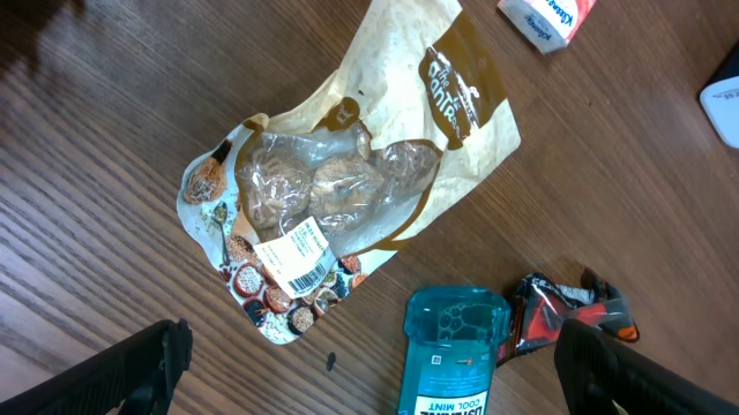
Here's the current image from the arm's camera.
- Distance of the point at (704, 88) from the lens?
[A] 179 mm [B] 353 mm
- B
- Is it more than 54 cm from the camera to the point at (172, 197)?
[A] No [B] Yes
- A
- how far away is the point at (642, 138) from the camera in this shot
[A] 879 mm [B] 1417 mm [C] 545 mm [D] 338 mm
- D
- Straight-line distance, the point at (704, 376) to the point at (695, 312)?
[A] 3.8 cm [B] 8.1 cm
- B
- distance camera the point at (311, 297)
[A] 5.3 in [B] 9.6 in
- B
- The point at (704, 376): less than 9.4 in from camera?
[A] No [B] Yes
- A
